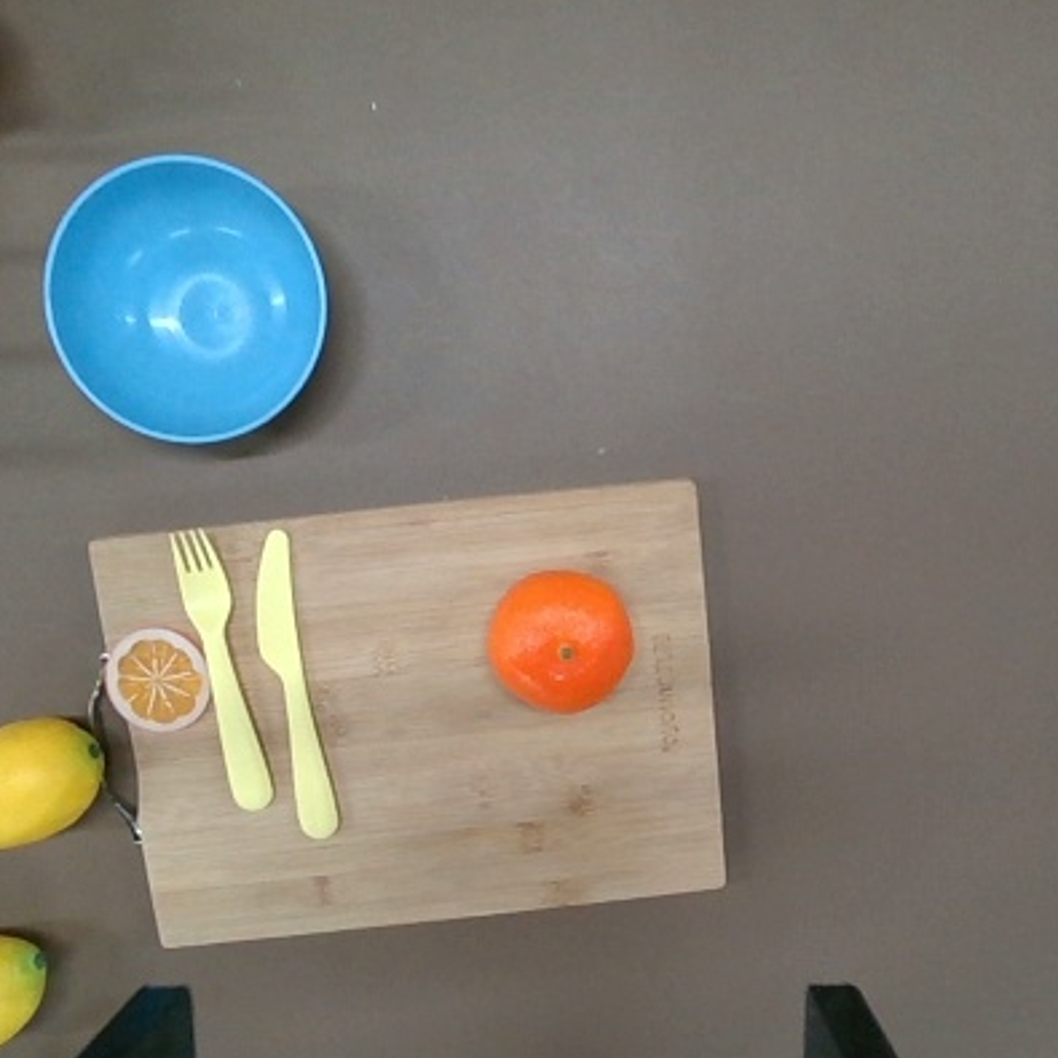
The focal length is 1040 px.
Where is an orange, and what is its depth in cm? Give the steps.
Location: (563, 644)
Opposite edges: (488, 641), (633, 641)
Size in pixels = 633 - 488 = 145 px
Physical size ≈ 7.4 cm
Depth = focal length × physical size / size in pixels = 1040 × 7.4 / 145 = 53.1 cm
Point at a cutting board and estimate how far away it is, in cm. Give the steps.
Location: (486, 804)
Opposite edges: (131, 741), (710, 685)
Size in pixels = √((710 - 131)² + (741 - 685)²) = 582 px
Physical size ≈ 32.4 cm
Depth = focal length × physical size / size in pixels = 1040 × 32.4 / 582 = 57.9 cm
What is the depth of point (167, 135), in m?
0.536
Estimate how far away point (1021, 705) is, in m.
0.608
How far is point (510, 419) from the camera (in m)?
0.567
